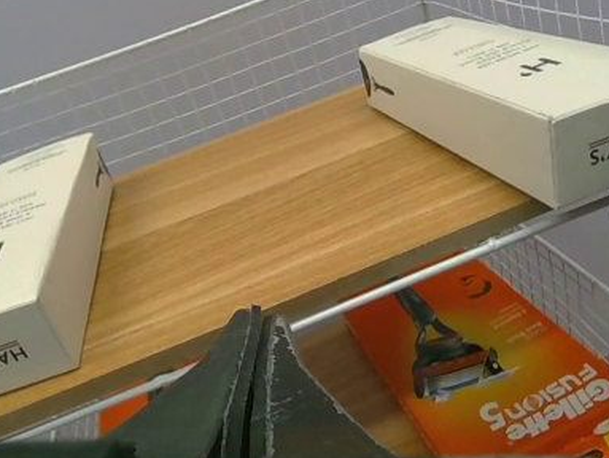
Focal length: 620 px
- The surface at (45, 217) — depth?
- Roughly 0.250 m from the viewpoint.
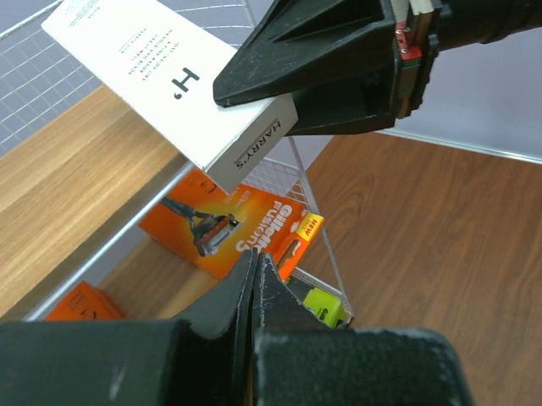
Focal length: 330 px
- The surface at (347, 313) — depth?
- Roughly 0.495 m from the viewpoint.
